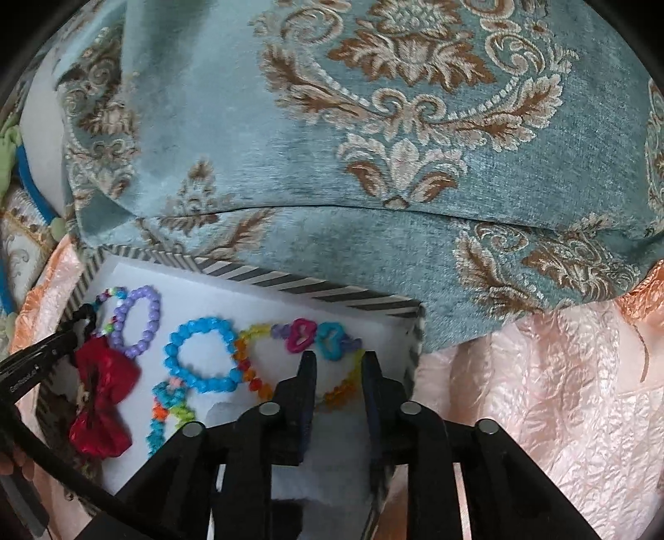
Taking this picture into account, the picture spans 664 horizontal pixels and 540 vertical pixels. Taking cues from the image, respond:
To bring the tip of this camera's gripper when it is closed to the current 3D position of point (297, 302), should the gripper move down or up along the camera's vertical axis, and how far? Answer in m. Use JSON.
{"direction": "up", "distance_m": 0.032}

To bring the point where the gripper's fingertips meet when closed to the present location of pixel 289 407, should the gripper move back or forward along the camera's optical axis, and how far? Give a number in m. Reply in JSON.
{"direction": "back", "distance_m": 0.047}

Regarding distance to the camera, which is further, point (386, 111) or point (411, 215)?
point (411, 215)

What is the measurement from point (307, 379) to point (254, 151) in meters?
0.15

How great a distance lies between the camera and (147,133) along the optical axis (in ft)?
0.51

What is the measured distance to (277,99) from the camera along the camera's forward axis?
0.13 meters

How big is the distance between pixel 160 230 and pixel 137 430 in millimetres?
182

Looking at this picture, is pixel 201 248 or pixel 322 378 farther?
pixel 201 248

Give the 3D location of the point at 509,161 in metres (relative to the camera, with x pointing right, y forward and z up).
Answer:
(0.115, 0.122, 0.087)

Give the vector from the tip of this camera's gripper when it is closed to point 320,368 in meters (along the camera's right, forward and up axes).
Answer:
(-0.009, 0.013, -0.006)

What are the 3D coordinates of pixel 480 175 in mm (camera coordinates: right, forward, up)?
(96, 135, 78)

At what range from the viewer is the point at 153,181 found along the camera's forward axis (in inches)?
7.87

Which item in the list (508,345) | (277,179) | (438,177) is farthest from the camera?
(277,179)

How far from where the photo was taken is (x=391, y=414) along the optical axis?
0.255 ft

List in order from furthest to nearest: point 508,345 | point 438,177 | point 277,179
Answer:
point 277,179
point 438,177
point 508,345

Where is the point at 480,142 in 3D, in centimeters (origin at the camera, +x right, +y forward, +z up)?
(9.2, 12.2, 9.6)

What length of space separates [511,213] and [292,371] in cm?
18.1

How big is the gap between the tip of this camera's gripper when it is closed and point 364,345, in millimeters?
24

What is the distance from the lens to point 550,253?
0.441ft

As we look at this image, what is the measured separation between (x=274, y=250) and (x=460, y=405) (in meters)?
0.15

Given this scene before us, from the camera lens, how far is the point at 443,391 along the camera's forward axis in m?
0.13

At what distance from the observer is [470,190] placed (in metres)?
0.14

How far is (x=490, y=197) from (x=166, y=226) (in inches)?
10.81

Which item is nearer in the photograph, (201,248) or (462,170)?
(462,170)

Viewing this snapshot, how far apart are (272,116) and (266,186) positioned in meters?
0.05

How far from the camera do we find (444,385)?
0.429ft

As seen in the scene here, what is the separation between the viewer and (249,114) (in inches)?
5.50
